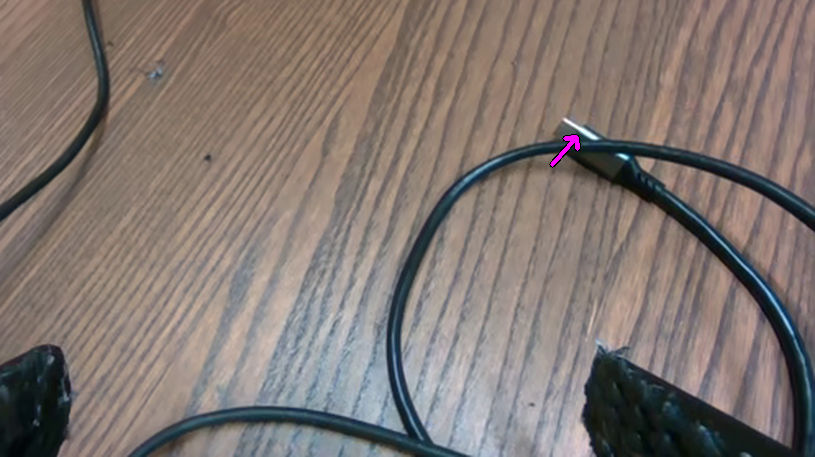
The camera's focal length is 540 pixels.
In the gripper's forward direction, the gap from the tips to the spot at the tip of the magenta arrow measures 5 inches.
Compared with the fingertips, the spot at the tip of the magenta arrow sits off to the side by 4 inches to the right.
